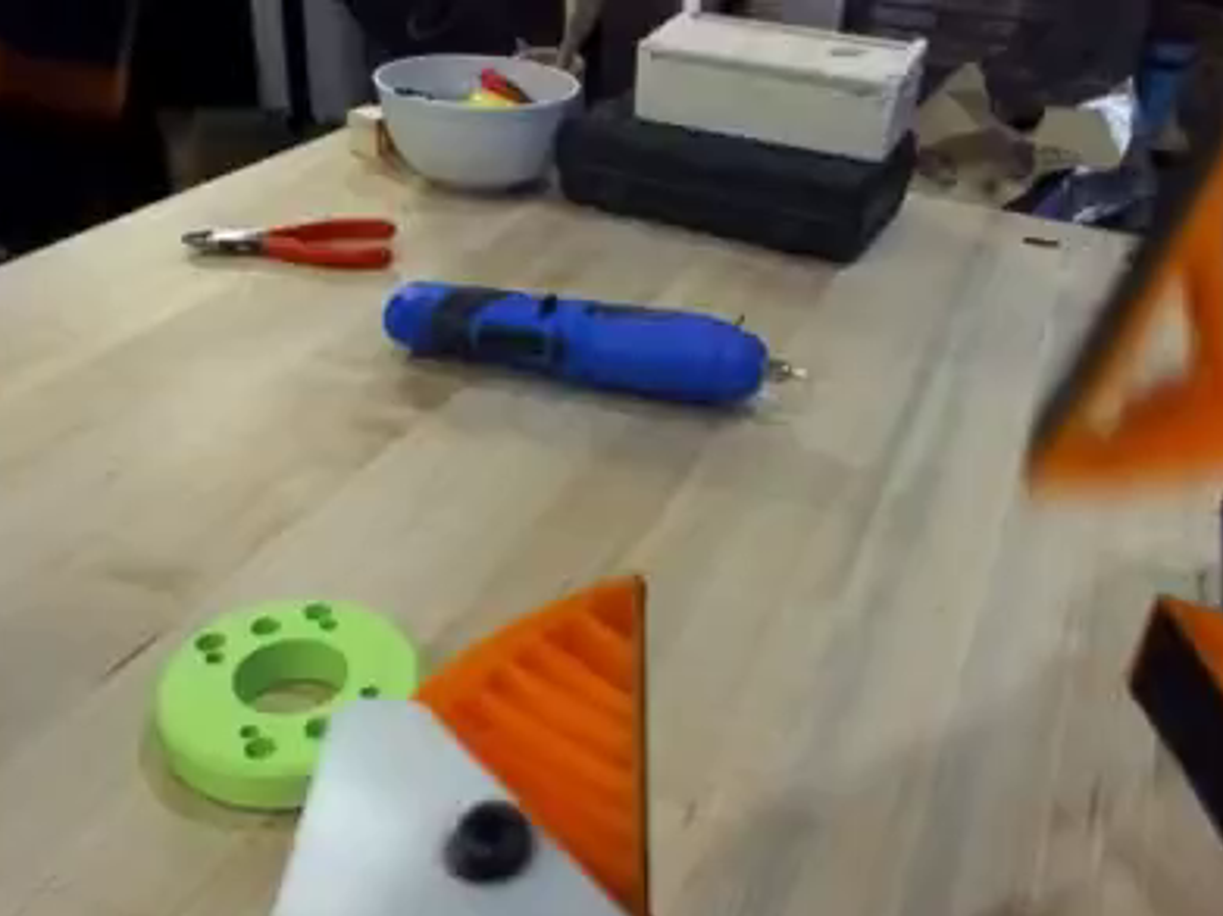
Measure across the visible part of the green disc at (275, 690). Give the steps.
Actual size ≈ 8.7 cm
Opposite edges: (183, 780), (360, 608)
Size in the image = √((360 − 183)² + (780 − 608)²) = 247 px
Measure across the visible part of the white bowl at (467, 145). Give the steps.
Actual size ≈ 12.4 cm
Opposite edges: (383, 115), (558, 127)
Size in the image = √((558 − 383)² + (127 − 115)²) = 175 px
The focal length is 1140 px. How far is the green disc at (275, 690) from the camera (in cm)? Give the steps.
Distance from the camera = focal length × actual size ÷ size in the image = 1140 × 8.7 ÷ 247 = 40.2 cm
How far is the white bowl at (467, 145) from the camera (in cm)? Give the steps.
Distance from the camera = focal length × actual size ÷ size in the image = 1140 × 12.4 ÷ 175 = 80.8 cm
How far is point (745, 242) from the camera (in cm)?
81.0
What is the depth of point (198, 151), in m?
2.332
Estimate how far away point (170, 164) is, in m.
2.407
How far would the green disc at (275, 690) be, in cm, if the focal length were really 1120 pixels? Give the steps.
Distance from the camera = focal length × actual size ÷ size in the image = 1120 × 8.7 ÷ 247 = 39.4 cm
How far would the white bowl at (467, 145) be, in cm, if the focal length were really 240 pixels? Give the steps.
Distance from the camera = focal length × actual size ÷ size in the image = 240 × 12.4 ÷ 175 = 17.0 cm
